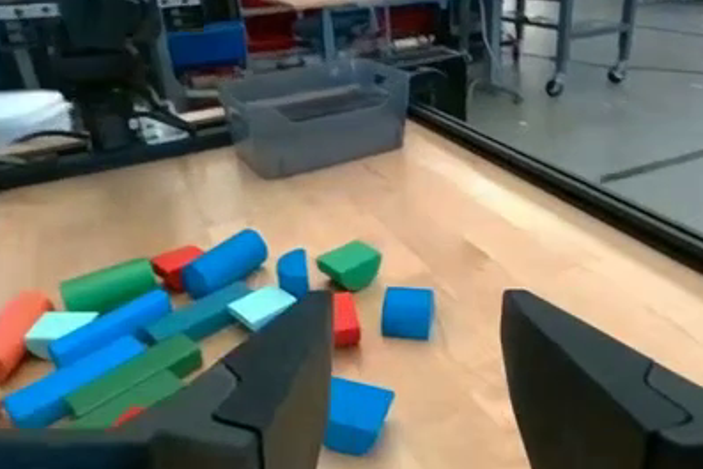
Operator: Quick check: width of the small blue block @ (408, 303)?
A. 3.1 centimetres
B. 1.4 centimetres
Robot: A
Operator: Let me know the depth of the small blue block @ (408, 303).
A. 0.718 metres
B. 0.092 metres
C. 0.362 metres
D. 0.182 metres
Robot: C
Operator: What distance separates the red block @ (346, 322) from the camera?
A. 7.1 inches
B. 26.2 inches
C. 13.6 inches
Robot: C
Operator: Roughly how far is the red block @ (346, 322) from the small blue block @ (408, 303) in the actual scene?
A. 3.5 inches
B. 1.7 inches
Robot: B
